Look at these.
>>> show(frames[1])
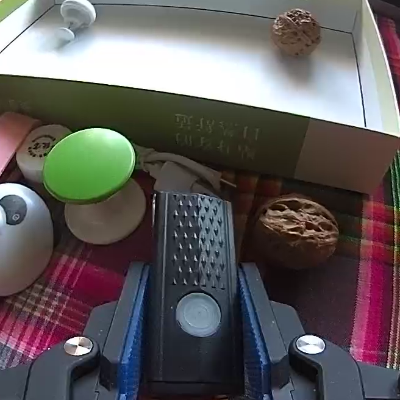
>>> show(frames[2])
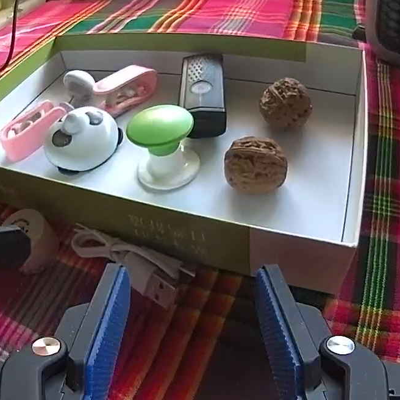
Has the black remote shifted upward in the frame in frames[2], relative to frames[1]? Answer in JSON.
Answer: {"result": "yes"}
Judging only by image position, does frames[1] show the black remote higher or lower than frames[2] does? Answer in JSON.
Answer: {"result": "lower"}
